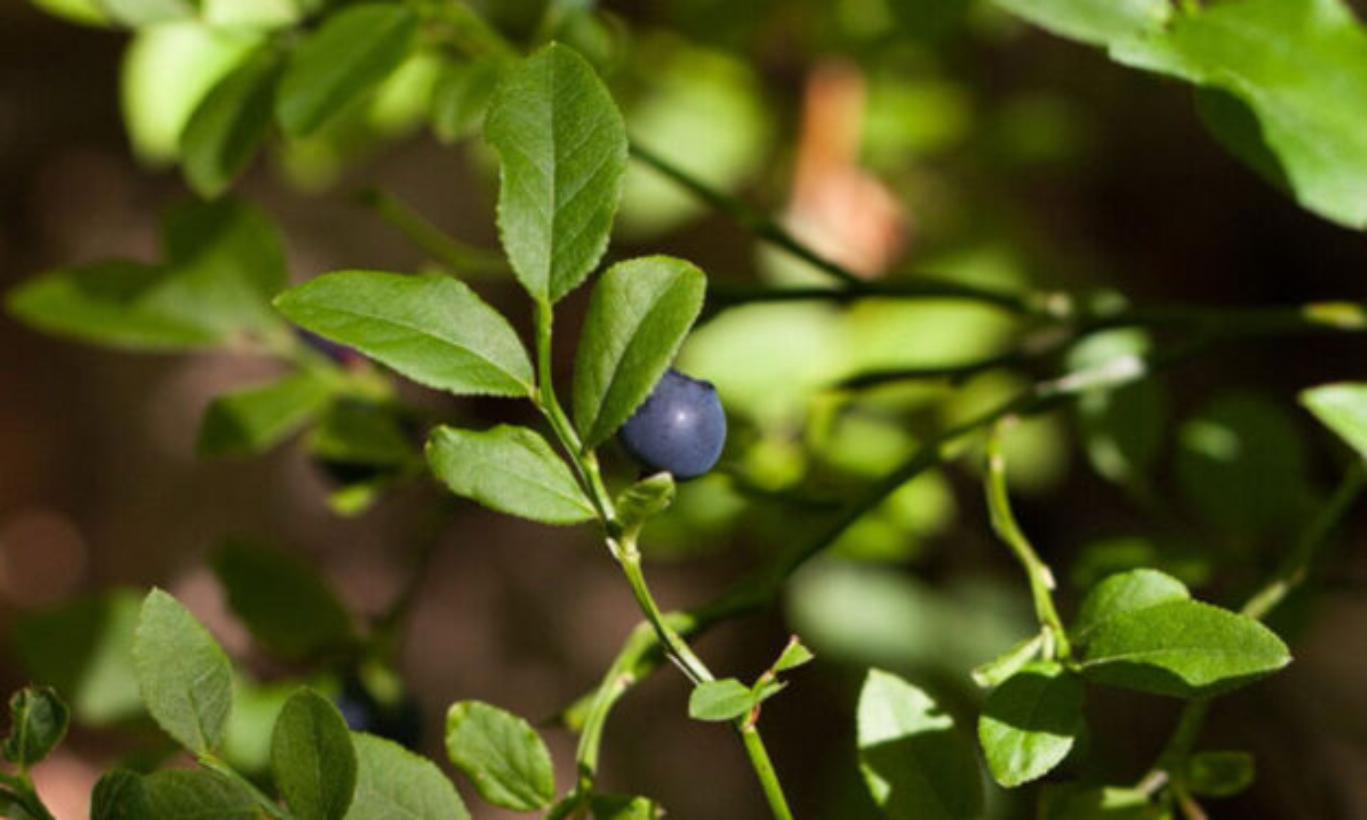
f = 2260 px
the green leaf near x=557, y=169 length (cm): 2
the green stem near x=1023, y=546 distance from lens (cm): 18
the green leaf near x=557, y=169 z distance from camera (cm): 16
